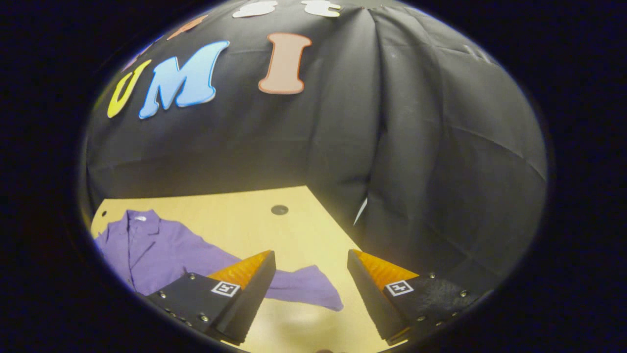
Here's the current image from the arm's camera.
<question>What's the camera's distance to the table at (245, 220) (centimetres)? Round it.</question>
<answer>37 centimetres.</answer>
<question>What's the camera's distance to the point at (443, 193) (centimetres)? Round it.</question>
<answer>34 centimetres.</answer>
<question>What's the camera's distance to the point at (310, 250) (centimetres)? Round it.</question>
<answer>30 centimetres.</answer>
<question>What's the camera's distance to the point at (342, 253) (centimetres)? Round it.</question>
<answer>30 centimetres.</answer>
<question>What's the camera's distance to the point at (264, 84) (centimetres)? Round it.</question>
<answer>39 centimetres.</answer>
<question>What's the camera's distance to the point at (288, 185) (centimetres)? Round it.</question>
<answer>59 centimetres.</answer>
